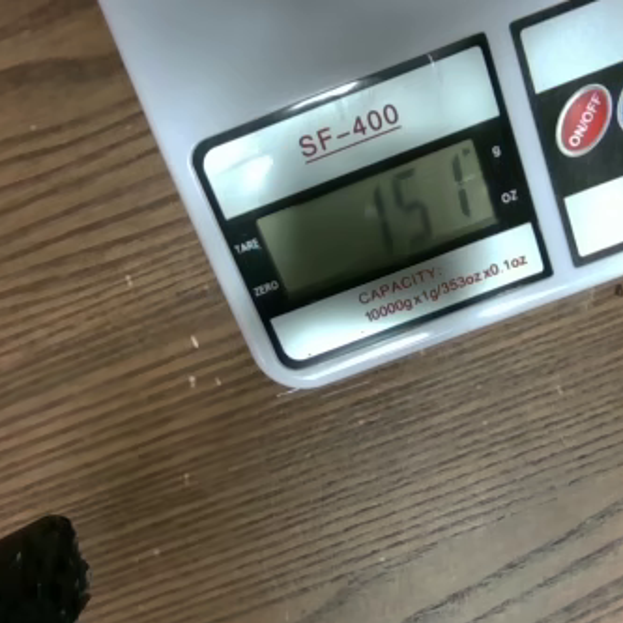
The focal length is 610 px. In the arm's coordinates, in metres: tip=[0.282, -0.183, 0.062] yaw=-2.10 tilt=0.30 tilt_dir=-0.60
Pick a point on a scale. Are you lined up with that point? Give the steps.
Scale: pixel (446, 158)
Where the gripper would land: (371, 423)
Gap right in the image ≈ 0.015 m
Gap up in the image ≈ 0.067 m
Image right, in the arm's axes = (cos(yaw), sin(yaw)) = (cos(-2.10), sin(-2.10)) = (-0.505, -0.863)
Image up, in the arm's axes = (-sin(yaw), cos(yaw)) = (0.863, -0.505)
Move = gap right × image right + gap up × image up = 0.015 × (-0.505, -0.863) + 0.067 × (0.863, -0.505) = (0.050, -0.047) m
New position = tip + move = (0.282, -0.183) + (0.050, -0.047) = (0.332, -0.230) m
Length of the move = √(0.050² + (-0.047)²) = 0.069 m
Lined up (within 0.02 m)? 0.069 ≥ 0.02, so no
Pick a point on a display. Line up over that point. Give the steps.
Display: pixel (388, 217)
Where the gripper would land: (371, 423)
Gap right in the image ≈ 0.003 m
Gap up in the image ≈ 0.054 m
Image right, in the arm's axes = (cos(yaw), sin(yaw)) = (cos(-2.10), sin(-2.10)) = (-0.505, -0.863)
Image up, in the arm's axes = (-sin(yaw), cos(yaw)) = (0.863, -0.505)
Move = gap right × image right + gap up × image up = 0.003 × (-0.505, -0.863) + 0.054 × (0.863, -0.505) = (0.045, -0.030) m
New position = tip + move = (0.282, -0.183) + (0.045, -0.030) = (0.327, -0.213) m
Length of the move = √(0.045² + (-0.030)²) = 0.054 m
Lined up already (within 0.02 m)? 0.054 ≥ 0.02, so no
